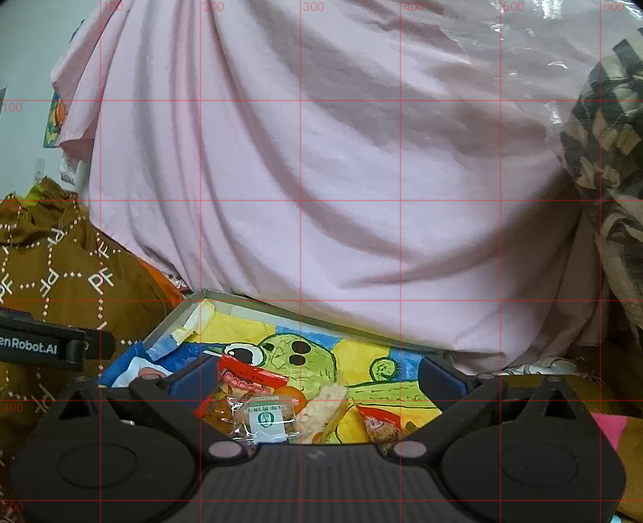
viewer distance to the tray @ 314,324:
16 in
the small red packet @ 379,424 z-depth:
11 in
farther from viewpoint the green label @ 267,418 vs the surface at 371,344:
the surface at 371,344
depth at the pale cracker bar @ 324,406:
11 in
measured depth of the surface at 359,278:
15 in
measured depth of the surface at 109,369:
10 in
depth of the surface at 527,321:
14 in
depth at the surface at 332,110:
15 in
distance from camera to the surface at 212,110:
16 in
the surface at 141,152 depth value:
16 in
